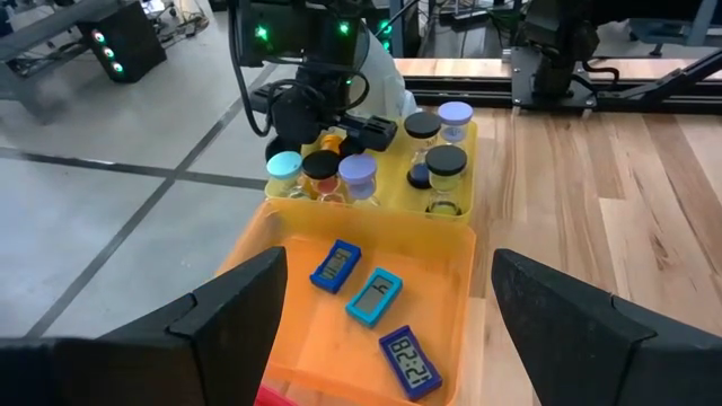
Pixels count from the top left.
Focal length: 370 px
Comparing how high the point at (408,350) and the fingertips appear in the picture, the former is lower.
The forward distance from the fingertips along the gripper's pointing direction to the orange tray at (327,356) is 20 cm.
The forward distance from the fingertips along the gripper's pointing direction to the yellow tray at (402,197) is 39 cm.
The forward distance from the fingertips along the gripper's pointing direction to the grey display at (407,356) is 18 cm.
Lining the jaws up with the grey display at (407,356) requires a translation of 3 cm to the right and 20 cm down.
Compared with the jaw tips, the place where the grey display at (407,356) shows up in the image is lower.
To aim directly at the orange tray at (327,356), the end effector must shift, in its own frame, down.
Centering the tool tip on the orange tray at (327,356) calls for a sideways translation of 5 cm to the left.
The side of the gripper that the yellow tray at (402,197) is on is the right.
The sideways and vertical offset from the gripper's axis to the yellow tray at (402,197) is 4 cm to the right and 11 cm down.
